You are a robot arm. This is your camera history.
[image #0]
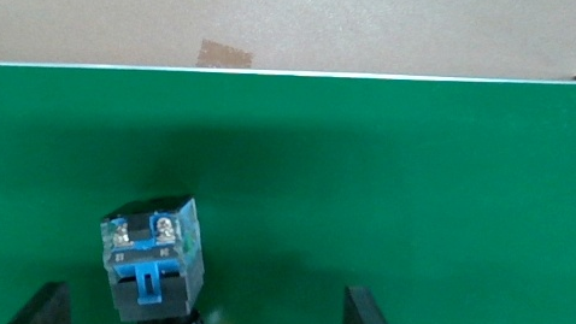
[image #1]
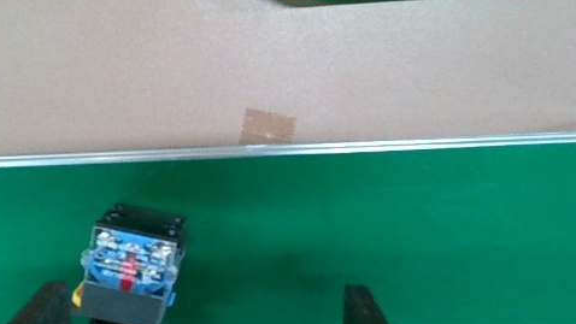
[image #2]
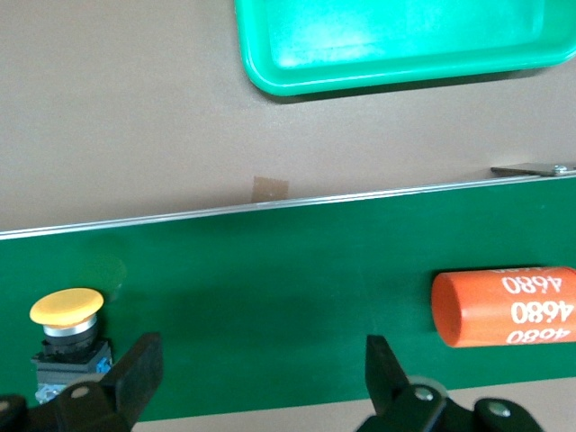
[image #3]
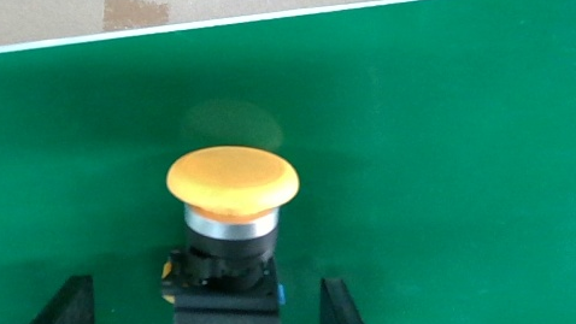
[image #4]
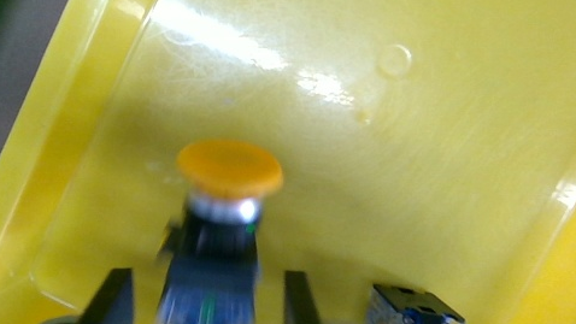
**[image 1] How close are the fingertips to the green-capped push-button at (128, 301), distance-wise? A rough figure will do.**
29 mm

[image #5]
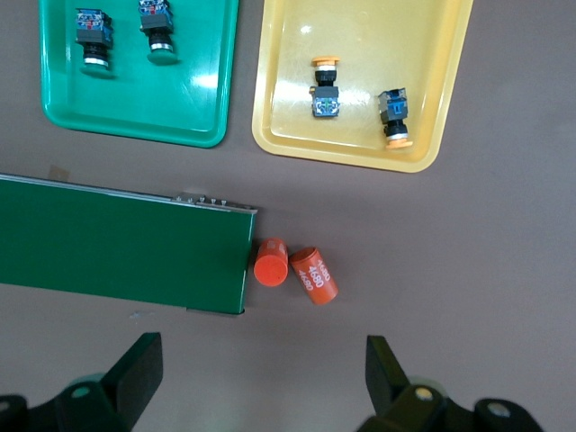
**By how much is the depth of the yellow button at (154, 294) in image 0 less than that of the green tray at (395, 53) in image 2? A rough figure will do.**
110 mm

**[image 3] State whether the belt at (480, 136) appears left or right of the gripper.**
Right

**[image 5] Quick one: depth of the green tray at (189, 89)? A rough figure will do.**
493 mm

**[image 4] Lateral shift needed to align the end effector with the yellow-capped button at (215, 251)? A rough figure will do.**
Right 1 mm

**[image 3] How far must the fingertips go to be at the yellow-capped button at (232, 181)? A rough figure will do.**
54 mm

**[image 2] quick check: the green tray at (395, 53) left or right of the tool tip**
Right

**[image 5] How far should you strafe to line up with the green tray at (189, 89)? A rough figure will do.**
Left 129 mm

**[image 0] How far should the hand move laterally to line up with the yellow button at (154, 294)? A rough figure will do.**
Left 19 mm

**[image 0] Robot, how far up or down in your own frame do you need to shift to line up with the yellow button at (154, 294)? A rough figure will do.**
Up 3 mm

